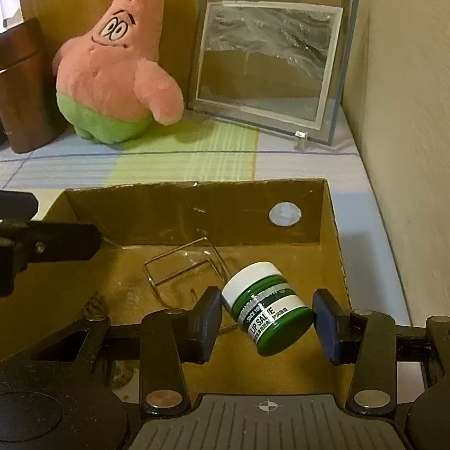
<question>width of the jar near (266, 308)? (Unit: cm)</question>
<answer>Looks like 2.5 centimetres.</answer>
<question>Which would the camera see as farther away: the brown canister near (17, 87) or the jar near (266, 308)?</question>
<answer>The brown canister is the more distant one.</answer>
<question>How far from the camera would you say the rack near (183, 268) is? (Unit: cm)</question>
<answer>I'd estimate 27.7 centimetres.</answer>
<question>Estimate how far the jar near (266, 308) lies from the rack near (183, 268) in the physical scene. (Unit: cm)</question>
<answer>Straight line: 16.5 centimetres.</answer>
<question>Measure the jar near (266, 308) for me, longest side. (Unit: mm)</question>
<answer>That's around 35 millimetres.</answer>
